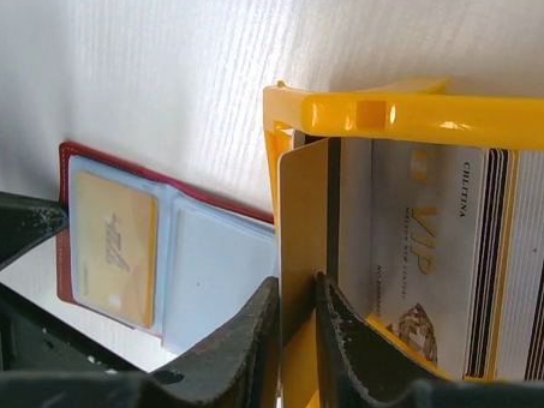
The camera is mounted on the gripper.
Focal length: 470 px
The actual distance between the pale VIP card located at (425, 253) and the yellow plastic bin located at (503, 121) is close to 9.7cm.
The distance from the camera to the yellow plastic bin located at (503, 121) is 9.2cm.
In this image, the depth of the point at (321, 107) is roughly 11.5cm.
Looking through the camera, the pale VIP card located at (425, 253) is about 18.1cm away.
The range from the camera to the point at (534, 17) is 14.9cm.
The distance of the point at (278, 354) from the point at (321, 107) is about 6.5cm.
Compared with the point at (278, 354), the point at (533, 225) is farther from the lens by 3.4cm.
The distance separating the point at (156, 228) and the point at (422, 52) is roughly 16.1cm.
